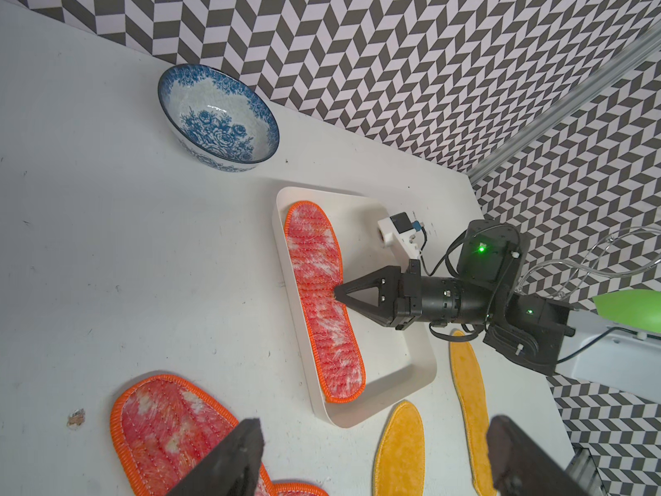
Operator: find the forward offset of the patterned bowl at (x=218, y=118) from the fingertips along the tool axis
Robot: 34.3 cm ahead.
Operator: In this picture, the storage box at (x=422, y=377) is left of the gripper or right?
Robot: Right for the storage box.
Operator: If the gripper moves 36 cm in the direction it points, is it still short of the storage box, or not? True or false?
Robot: False.
Operator: To aim straight at the patterned bowl, how far up or down in the end effector's frame should the gripper travel?
Robot: The patterned bowl is 8.2 cm up.
Operator: Estimate how far from the lens the mottled insole is.
Robot: Looks like 35.5 cm.
